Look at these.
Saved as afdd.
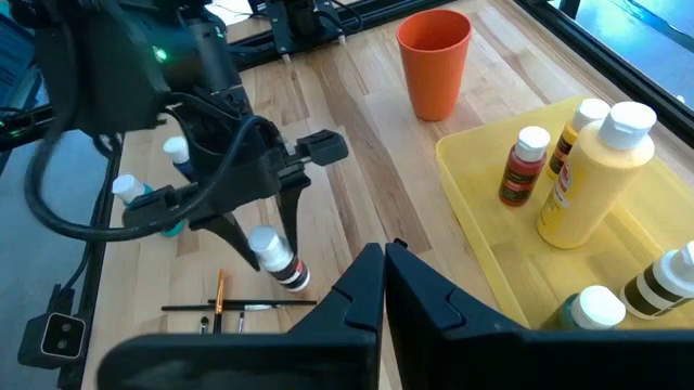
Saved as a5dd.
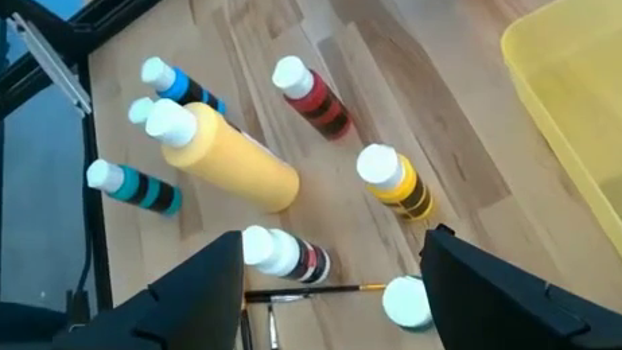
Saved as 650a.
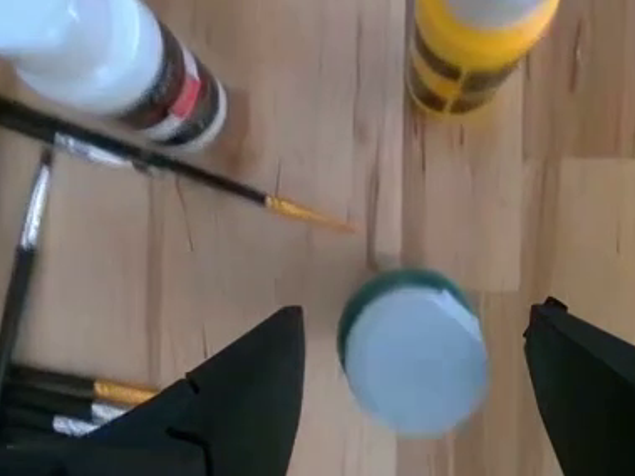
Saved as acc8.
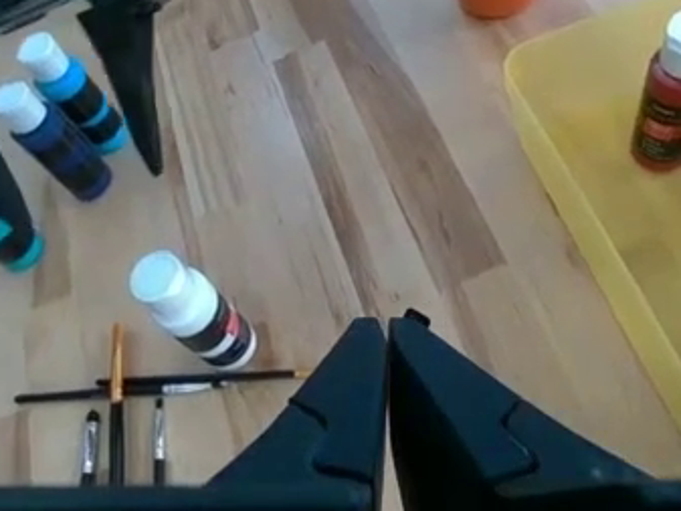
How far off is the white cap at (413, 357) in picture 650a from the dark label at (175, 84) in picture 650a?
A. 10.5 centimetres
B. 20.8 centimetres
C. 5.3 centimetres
A. 10.5 centimetres
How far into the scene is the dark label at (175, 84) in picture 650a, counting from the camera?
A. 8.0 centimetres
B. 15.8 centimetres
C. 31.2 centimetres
B. 15.8 centimetres
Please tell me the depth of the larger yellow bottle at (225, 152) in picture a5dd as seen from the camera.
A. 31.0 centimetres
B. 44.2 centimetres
A. 31.0 centimetres
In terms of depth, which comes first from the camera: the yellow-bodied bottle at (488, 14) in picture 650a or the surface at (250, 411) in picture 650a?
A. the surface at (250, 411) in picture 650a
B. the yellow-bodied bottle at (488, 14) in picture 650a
A. the surface at (250, 411) in picture 650a
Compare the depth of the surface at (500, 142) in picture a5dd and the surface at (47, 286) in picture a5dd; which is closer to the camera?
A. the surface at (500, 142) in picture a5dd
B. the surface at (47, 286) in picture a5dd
A. the surface at (500, 142) in picture a5dd
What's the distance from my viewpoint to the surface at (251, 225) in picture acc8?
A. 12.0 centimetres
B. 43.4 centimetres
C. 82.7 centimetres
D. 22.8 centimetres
B. 43.4 centimetres
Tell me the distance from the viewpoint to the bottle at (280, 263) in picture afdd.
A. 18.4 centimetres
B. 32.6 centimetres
B. 32.6 centimetres
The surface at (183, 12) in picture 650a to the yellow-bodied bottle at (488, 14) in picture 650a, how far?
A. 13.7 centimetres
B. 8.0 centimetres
A. 13.7 centimetres
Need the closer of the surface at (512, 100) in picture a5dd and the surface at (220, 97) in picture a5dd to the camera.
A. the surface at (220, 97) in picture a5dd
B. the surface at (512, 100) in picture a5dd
B. the surface at (512, 100) in picture a5dd
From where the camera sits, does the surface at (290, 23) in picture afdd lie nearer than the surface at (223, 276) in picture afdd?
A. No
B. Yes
A. No
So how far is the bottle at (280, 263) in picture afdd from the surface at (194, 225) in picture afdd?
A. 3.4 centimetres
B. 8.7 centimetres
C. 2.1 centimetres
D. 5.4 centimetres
B. 8.7 centimetres
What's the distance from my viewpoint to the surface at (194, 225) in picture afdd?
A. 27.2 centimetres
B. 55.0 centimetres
A. 27.2 centimetres
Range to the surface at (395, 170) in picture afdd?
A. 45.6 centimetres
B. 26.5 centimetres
A. 45.6 centimetres
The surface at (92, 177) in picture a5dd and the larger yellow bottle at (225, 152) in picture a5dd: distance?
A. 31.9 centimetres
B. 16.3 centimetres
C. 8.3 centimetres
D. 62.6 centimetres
B. 16.3 centimetres
